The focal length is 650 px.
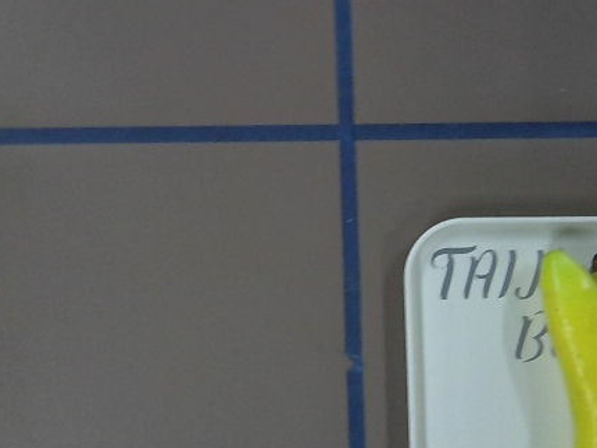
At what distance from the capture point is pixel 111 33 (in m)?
0.378

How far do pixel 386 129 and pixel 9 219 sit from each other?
22.6 centimetres

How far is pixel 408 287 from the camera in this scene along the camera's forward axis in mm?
368

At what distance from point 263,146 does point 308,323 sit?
107mm

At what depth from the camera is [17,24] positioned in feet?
1.241

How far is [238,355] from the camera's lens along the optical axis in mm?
379

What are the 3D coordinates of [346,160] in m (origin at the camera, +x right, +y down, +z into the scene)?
(0.028, -0.037, 0.377)

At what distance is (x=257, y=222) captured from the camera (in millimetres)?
378

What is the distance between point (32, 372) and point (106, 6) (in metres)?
0.217

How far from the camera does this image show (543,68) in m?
0.375

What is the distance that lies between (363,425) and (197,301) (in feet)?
0.396

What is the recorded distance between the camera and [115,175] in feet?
1.242

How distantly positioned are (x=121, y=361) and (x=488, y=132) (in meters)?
0.253

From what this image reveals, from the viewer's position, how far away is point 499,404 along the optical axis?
14.84 inches

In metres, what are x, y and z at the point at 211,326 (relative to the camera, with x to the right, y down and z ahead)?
(-0.051, 0.060, 0.379)

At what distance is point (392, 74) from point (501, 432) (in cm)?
22.0

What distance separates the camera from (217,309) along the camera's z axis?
14.90 inches

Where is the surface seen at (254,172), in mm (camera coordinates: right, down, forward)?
(-25, -30, 378)
